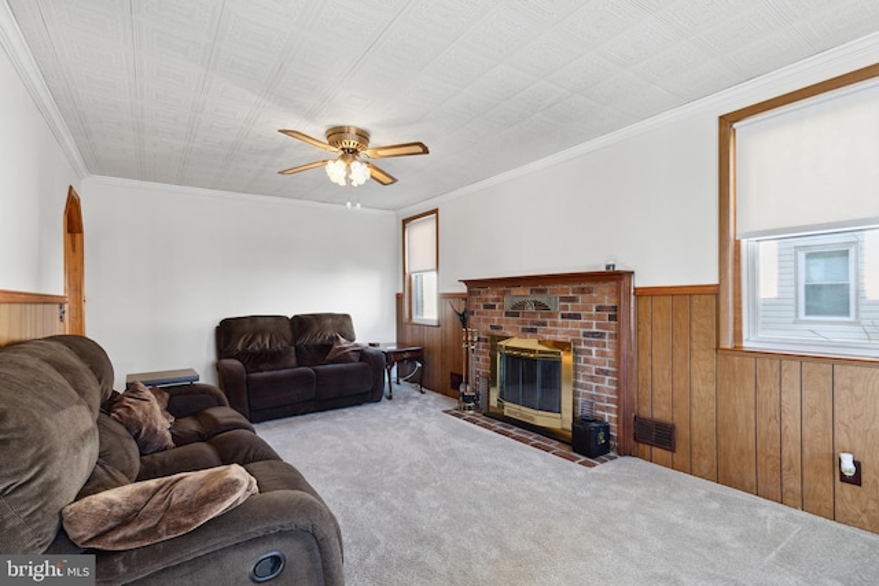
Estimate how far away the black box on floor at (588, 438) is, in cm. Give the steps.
Endpoints: (590, 417), (590, 458)
Physical span ≈ 31.2 cm
Span in pixels = 458 - 417 = 41 px
Focal length ≈ 430 px
Distance from the camera = focal length × physical span / span in pixels = 430 × 31.2 / 41 = 327.2 cm
